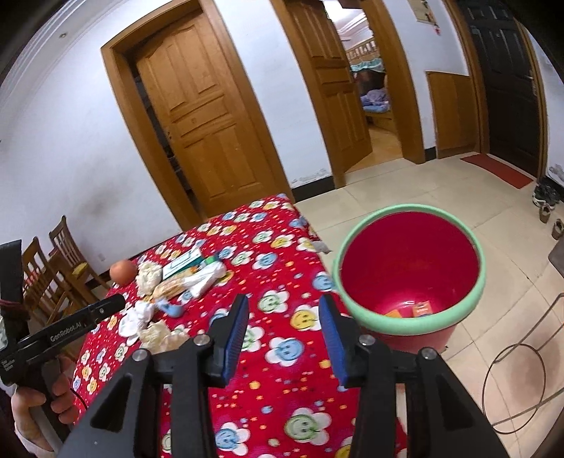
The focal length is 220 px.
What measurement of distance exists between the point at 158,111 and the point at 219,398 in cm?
211.9

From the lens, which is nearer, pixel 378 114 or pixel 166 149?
pixel 166 149

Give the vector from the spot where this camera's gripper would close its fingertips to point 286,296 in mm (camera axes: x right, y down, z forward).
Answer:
(3, 28, 137)

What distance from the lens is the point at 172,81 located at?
1.260 meters

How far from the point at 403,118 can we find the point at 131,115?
2.330 m

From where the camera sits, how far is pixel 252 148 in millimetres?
1622

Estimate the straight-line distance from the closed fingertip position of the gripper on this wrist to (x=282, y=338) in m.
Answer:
0.111

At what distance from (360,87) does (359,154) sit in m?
2.651

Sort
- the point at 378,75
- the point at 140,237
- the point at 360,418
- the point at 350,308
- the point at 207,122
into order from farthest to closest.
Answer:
the point at 378,75 → the point at 140,237 → the point at 207,122 → the point at 350,308 → the point at 360,418

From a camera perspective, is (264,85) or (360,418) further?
(264,85)

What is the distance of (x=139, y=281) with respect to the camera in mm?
358

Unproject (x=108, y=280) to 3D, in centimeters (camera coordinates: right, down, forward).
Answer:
(-205.0, 42.3, 190.5)

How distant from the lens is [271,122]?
1.345 meters

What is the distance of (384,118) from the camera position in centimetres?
266.5

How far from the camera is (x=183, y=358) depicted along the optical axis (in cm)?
6.5

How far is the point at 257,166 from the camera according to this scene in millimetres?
1719

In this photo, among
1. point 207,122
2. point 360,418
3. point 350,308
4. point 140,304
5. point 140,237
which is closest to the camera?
point 360,418

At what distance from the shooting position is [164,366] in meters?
0.065

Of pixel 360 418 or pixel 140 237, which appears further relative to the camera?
pixel 140 237

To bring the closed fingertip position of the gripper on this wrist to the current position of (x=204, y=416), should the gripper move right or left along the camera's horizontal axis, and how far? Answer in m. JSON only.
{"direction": "left", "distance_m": 0.023}

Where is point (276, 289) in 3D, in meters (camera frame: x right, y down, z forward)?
(-0.007, 0.059, 0.280)

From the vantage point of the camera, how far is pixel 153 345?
0.672ft

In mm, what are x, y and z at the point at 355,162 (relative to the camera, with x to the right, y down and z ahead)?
(742, -838, 2004)

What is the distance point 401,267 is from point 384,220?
4.77 inches

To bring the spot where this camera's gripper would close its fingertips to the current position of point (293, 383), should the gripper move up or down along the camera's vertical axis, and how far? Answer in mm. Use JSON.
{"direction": "down", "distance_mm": 94}

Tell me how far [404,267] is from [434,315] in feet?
0.800

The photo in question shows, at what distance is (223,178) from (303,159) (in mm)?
746
